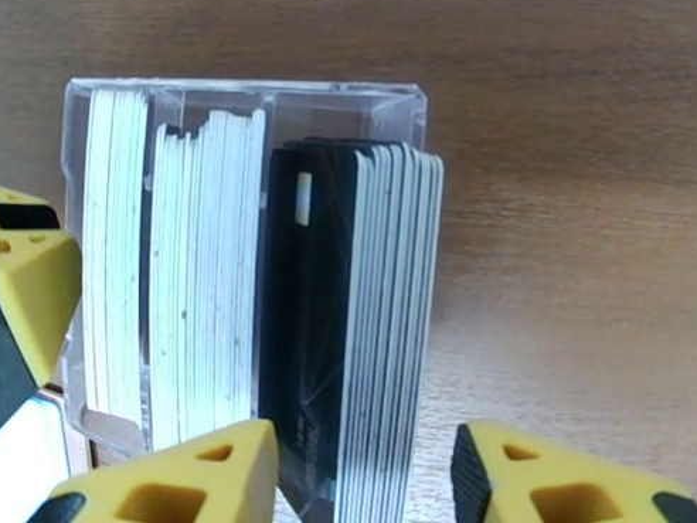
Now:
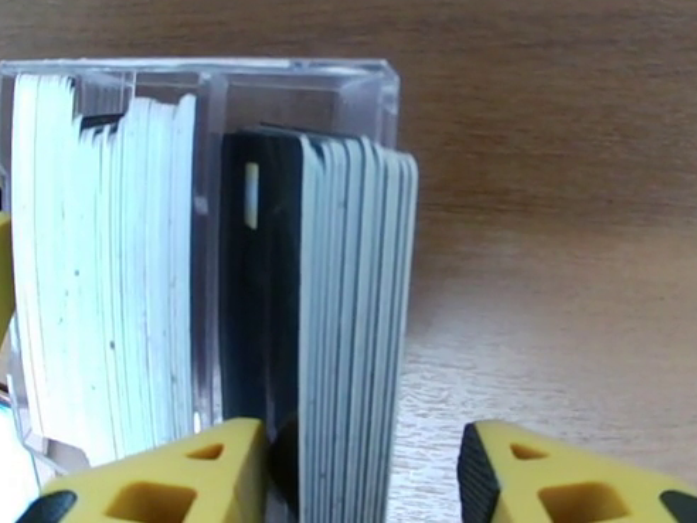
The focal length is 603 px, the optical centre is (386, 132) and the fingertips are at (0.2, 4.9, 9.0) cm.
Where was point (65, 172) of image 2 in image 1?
[138, 174]
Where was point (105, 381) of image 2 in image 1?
[175, 347]
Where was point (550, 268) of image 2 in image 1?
[545, 266]
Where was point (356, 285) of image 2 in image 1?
[394, 267]
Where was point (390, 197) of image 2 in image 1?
[423, 192]
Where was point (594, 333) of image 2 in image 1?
[585, 324]
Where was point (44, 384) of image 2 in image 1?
[104, 363]
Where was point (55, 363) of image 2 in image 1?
[117, 342]
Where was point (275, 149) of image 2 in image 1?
[329, 155]
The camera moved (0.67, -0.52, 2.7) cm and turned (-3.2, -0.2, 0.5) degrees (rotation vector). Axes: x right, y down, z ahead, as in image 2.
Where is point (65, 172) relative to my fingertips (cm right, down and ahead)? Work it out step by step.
Match in image 1: (138, 174)
Lens distortion: too large to triangulate
Depth ≈ 10.9 cm
Right of the camera ≈ -6.5 cm
Down from the camera ≈ 0.8 cm
From the fingertips = (right, down, depth) - fingertips = (-6.5, 0.8, 10.9) - (0.2, 4.9, 9.0) = (-6.7, -4.1, 1.9) cm
Between the fingers? no
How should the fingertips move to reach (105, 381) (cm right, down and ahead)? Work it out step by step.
Match in image 1: (175, 347)
Lens distortion: too large to triangulate
Depth ≈ 10.9 cm
Right of the camera ≈ -6.0 cm
Down from the camera ≈ 5.3 cm
From the fingertips = (right, down, depth) - fingertips = (-6.0, 5.3, 10.9) - (0.2, 4.9, 9.0) = (-6.2, 0.4, 1.9) cm
Between the fingers? no
